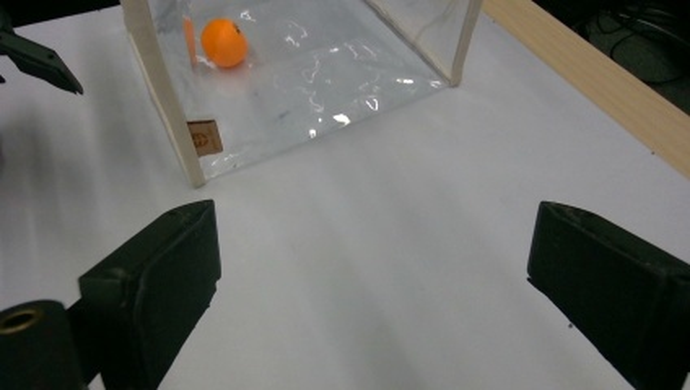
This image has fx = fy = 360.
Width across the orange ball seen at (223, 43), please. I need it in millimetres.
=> 44 millimetres
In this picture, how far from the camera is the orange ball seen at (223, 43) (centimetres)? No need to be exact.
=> The orange ball seen at (223, 43) sits about 32 centimetres away.
